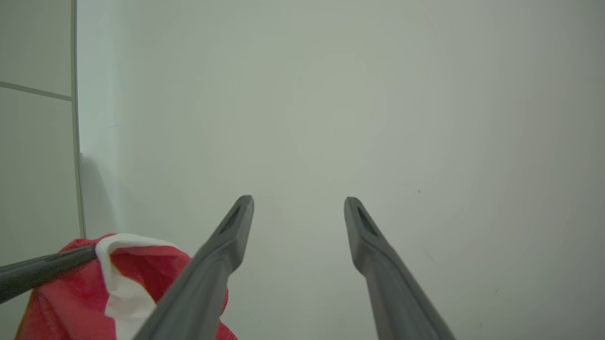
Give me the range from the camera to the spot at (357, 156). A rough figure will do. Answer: 24 in.
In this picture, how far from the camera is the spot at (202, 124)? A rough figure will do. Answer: 28 in.
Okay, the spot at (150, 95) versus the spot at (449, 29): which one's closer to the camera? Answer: The spot at (449, 29).
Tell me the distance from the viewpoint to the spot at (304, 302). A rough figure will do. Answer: 27 in.
